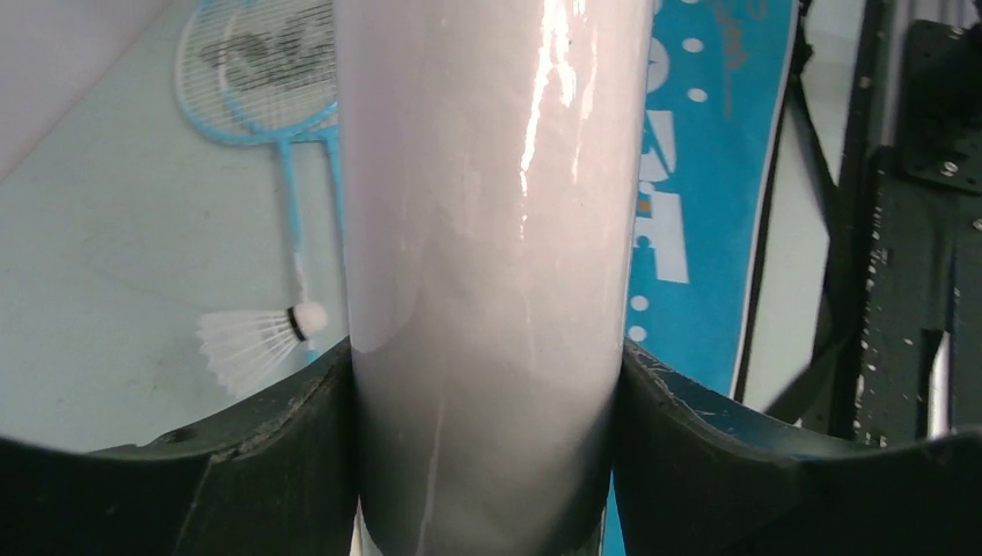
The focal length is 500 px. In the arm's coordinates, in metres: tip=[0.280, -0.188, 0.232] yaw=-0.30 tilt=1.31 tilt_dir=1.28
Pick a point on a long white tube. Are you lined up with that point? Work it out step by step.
Long white tube: at (492, 97)
Going straight down, the gripper lands at: (488, 339)
Gap right in the image ≈ 0.005 m
Gap up in the image ≈ 0.012 m
Image right, in the arm's axes = (cos(yaw), sin(yaw)) = (cos(-0.30), sin(-0.30)) = (0.955, -0.296)
Image up, in the arm's axes = (-sin(yaw), cos(yaw)) = (0.296, 0.955)
Move = gap right × image right + gap up × image up = 0.005 × (0.955, -0.296) + 0.012 × (0.296, 0.955) = (0.008, 0.010) m
New position = tip + move = (0.280, -0.188) + (0.008, 0.010) = (0.288, -0.178) m
Length of the move = √(0.008² + 0.010²) = 0.013 m
Lined up (within 0.02 m)? 0.013 < 0.02, so yes
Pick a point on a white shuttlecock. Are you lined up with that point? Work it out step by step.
White shuttlecock: at (250, 338)
Going straight down, the gripper lands at: (488, 339)
Gap right in the image ≈ -0.171 m
Gap up in the image ≈ 0.058 m
Image right, in the arm's axes = (cos(yaw), sin(yaw)) = (cos(-0.30), sin(-0.30)) = (0.955, -0.296)
Image up, in the arm's axes = (-sin(yaw), cos(yaw)) = (0.296, 0.955)
Move = gap right × image right + gap up × image up = -0.171 × (0.955, -0.296) + 0.058 × (0.296, 0.955) = (-0.146, 0.106) m
New position = tip + move = (0.280, -0.188) + (-0.146, 0.106) = (0.134, -0.082) m
Length of the move = √((-0.146)² + 0.106²) = 0.180 m
Lined up (within 0.02 m)? 0.180 ≥ 0.02, so no
